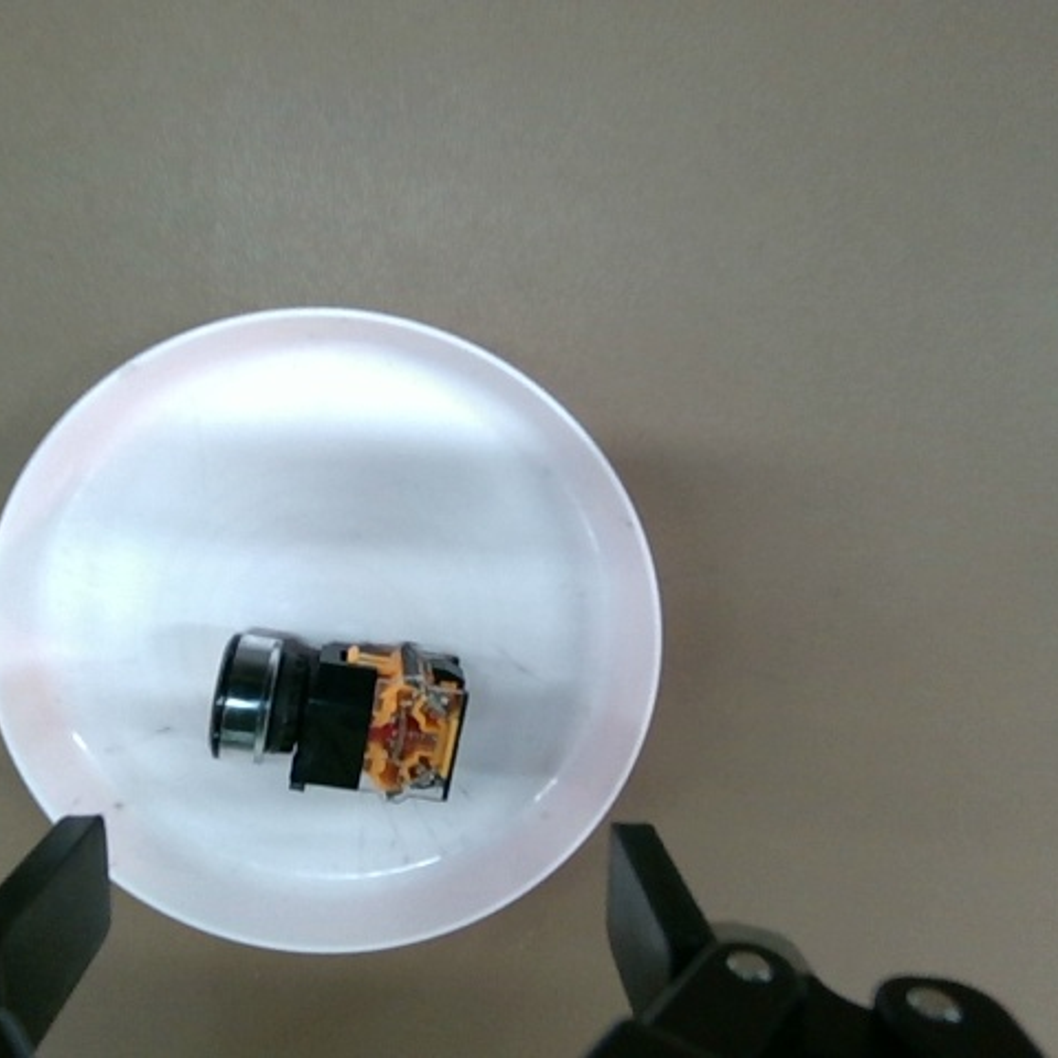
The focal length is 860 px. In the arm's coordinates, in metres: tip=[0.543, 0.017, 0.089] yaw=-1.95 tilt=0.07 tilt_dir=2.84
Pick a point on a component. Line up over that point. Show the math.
Component: pixel (364, 715)
Going straight down, the gripper lands at: (377, 715)
Gap right in the image ≈ -0.004 m
Gap up in the image ≈ 0.001 m
Image right, in the arm's axes = (cos(yaw), sin(yaw)) = (cos(-1.95), sin(-1.95)) = (-0.370, -0.929)
Image up, in the arm's axes = (-sin(yaw), cos(yaw)) = (0.929, -0.370)
Move = gap right × image right + gap up × image up = -0.004 × (-0.370, -0.929) + 0.001 × (0.929, -0.370) = (0.002, 0.003) m
Target = tip + move = (0.543, 0.017) + (0.002, 0.003) = (0.545, 0.020) m
Length of the move = √(0.002² + 0.003²) = 0.004 m
Already lined up (within 0.02 m)? 0.004 < 0.02, so yes
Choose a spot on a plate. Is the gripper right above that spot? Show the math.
Plate: pixel (325, 474)
Going straight down, the gripper lands at: (377, 715)
Gap right in the image ≈ -0.015 m
Gap up in the image ≈ 0.061 m
Image right, in the arm's axes = (cos(yaw), sin(yaw)) = (cos(-1.95), sin(-1.95)) = (-0.370, -0.929)
Image up, in the arm's axes = (-sin(yaw), cos(yaw)) = (0.929, -0.370)
Move = gap right × image right + gap up × image up = -0.015 × (-0.370, -0.929) + 0.061 × (0.929, -0.370) = (0.062, -0.009) m
Target = tip + move = (0.543, 0.017) + (0.062, -0.009) = (0.605, 0.008) m
Length of the move = √(0.062² + (-0.009)²) = 0.063 m
Lined up (within 0.02 m)? 0.063 ≥ 0.02, so no
